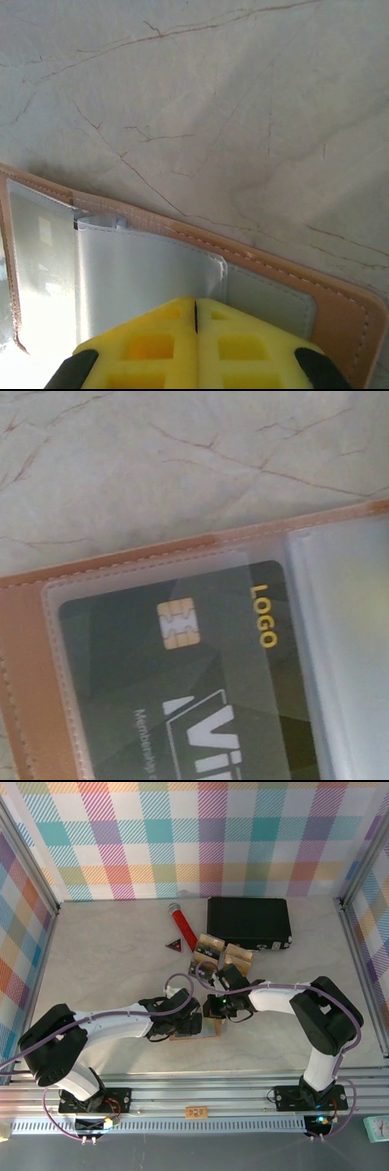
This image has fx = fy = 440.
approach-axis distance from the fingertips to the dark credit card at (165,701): 1.9 centimeters
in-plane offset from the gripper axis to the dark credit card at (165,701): 0.5 centimeters to the left, then 0.3 centimeters up
